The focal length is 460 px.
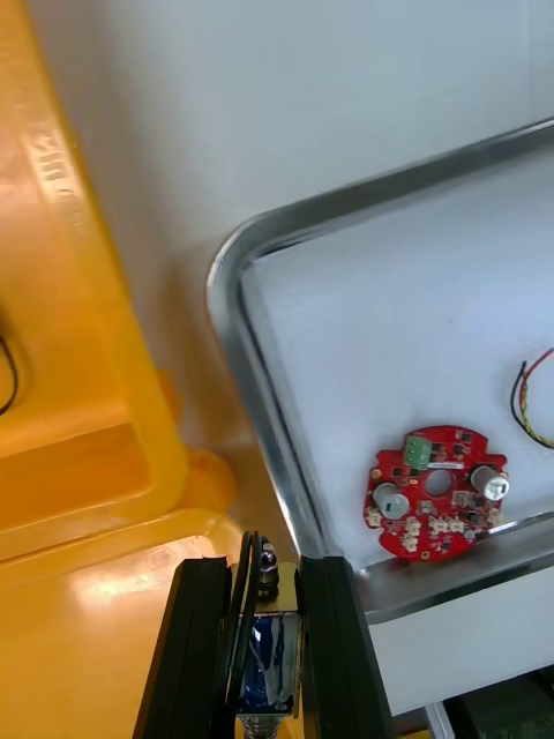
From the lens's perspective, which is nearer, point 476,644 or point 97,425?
point 97,425

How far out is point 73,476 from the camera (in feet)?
0.715

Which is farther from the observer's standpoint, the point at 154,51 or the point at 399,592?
the point at 399,592

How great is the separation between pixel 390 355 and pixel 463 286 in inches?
2.10

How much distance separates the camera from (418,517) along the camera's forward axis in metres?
0.279

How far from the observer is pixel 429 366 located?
0.849 ft

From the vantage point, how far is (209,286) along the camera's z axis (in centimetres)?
20.7

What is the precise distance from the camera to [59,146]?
0.481 feet

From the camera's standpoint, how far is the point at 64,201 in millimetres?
152

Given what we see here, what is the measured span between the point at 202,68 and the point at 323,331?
13.8 centimetres

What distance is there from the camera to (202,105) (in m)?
0.209

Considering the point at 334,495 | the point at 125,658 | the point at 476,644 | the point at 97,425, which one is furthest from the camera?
the point at 476,644

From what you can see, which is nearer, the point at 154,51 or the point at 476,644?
the point at 154,51

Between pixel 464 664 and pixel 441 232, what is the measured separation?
0.331 metres

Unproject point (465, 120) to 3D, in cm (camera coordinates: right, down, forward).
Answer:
(9.9, -11.8, 22.3)

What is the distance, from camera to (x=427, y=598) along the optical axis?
0.282 meters

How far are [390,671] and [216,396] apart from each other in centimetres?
26.5

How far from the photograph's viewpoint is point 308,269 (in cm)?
23.4

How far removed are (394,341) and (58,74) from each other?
0.208 metres

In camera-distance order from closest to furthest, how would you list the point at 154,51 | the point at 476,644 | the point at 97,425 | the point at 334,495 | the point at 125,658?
the point at 154,51, the point at 97,425, the point at 334,495, the point at 125,658, the point at 476,644

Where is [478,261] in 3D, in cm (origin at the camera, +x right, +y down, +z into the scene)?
(11.4, -5.2, 24.2)

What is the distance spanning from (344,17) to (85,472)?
0.800 ft

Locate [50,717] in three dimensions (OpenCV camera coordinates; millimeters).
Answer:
(-151, 251, 313)
